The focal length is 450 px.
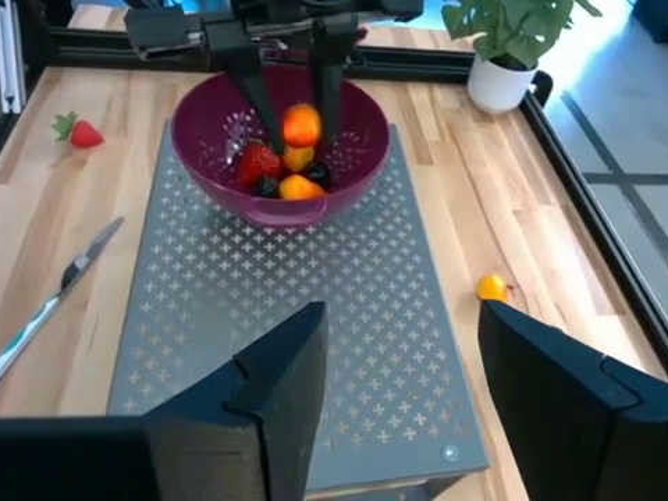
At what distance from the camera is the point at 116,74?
68.2 cm

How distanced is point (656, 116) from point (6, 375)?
2.88 meters

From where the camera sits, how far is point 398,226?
1.206 ft

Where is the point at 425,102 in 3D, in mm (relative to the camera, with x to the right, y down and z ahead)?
(146, -236, 711)

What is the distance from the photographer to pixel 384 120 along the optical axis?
33.7 centimetres

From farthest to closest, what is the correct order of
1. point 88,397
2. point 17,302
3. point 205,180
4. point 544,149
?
point 544,149 > point 17,302 > point 88,397 > point 205,180

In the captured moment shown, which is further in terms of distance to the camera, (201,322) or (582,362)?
(201,322)

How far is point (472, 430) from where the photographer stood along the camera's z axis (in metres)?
0.27

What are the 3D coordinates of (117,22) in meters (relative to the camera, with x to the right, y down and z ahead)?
(-0.352, -0.372, 0.763)

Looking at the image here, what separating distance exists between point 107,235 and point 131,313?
9.30 inches

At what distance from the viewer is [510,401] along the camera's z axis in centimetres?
8.7

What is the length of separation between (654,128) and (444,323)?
259.1 centimetres

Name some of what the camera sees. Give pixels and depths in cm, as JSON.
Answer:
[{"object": "strawberry", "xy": [258, 166], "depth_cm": 35.2}]

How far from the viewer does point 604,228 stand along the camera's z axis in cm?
55.4

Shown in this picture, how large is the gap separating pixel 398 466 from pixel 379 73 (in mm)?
624

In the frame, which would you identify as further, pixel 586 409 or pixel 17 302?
pixel 17 302

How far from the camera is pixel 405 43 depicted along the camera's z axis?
80.4 cm

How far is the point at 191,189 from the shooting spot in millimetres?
373
